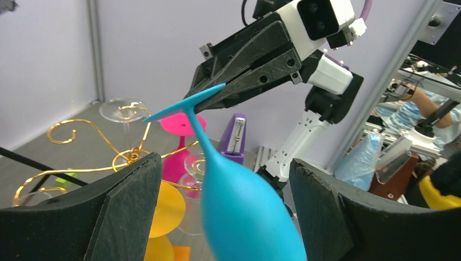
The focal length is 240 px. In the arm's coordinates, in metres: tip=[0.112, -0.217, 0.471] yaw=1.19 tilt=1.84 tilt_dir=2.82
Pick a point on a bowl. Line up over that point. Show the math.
Bowl: pixel (244, 212)
Spot straight below the gripper: (207, 228)
Offset right in the image ≈ 0.026 m
Offset up in the image ≈ 0.002 m
Image right, in the arm's axes = (cos(yaw), sin(yaw)) = (cos(1.19), sin(1.19)) = (0.372, 0.928)
Image up, in the arm's axes = (-sin(yaw), cos(yaw)) = (-0.928, 0.372)
Move = offset right · image right + offset up · image up = 0.026 · (0.372, 0.928) + 0.002 · (-0.928, 0.372) = (0.008, 0.025) m
Target = tip + move = (0.112, -0.217) + (0.008, 0.025) = (0.120, -0.192) m
Length of the move = √(0.008² + 0.025²) = 0.026 m
Lined up before the move (within 0.02 m)? 0.026 ≥ 0.02, so no
